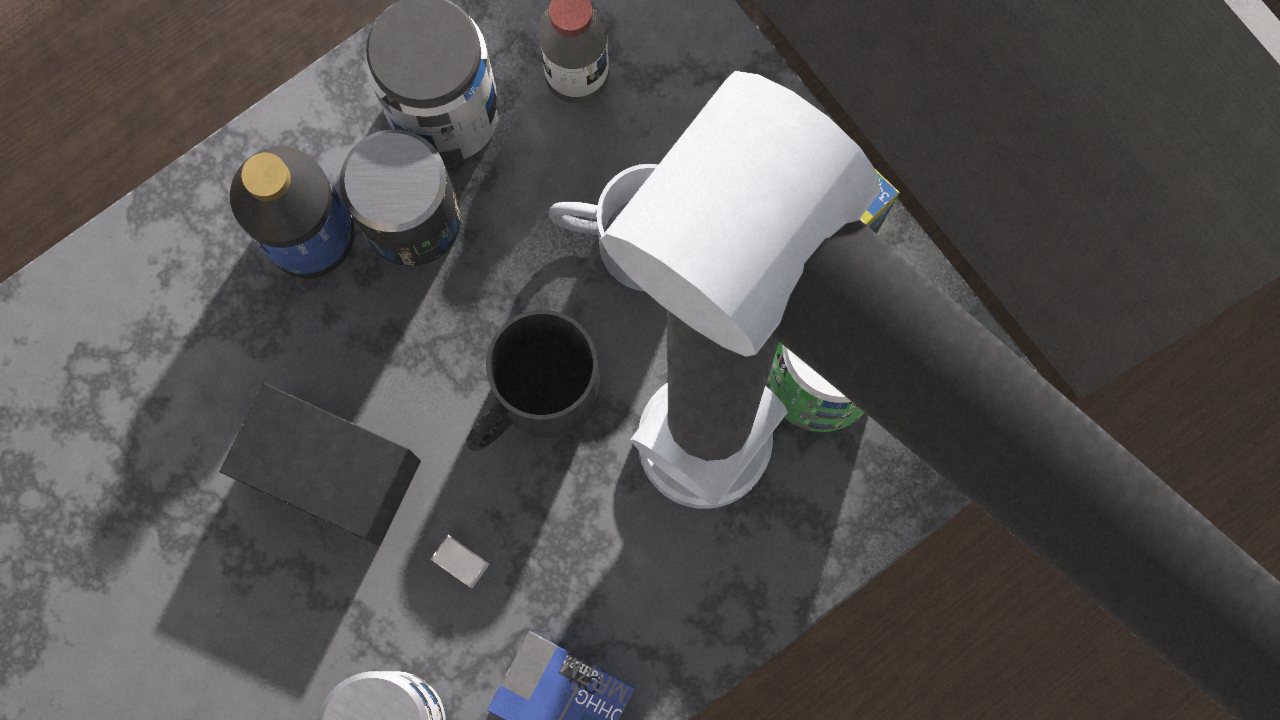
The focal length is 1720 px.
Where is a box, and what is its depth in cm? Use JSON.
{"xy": [557, 686], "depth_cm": 120.9}
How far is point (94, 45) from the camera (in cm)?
199.9
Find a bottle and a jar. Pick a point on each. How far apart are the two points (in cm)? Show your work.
Bottle: at (574, 50), depth ≈ 121.8 cm
Jar: at (434, 75), depth ≈ 117.5 cm
Gap in the image plane ≈ 9.7 cm
Depth gap = 121.8 - 117.5 = 4.3 cm
Total distance = √(gap in the image plane² + depth gap²) = √(9.7² + 4.3²) = 10.6 cm
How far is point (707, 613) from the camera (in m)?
1.247
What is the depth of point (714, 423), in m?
0.985
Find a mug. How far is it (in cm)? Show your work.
Pixel: (539, 378)
Opposite edges: (517, 315), (537, 436)
Size in pixels = √((537 - 517)² + (436 - 315)²) = 123 px
Real size ≈ 9.0 cm
Distance = focal length · real size / size in pixels = 1720 · 9.0 / 123 = 125.9 cm
